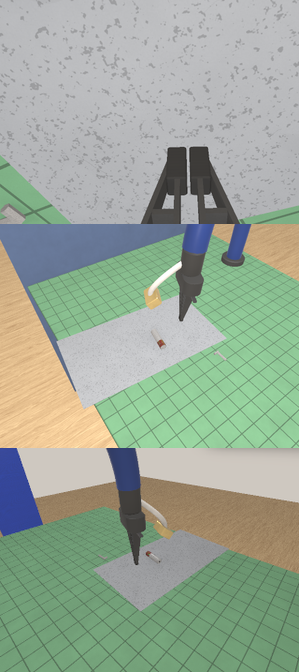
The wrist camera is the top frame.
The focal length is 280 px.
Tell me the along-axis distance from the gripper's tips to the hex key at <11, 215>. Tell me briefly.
The along-axis distance from the fingertips to the hex key at <11, 215> works out to 2.4cm.
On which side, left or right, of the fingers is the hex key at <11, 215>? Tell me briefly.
Measured against the claw, the hex key at <11, 215> lies left.
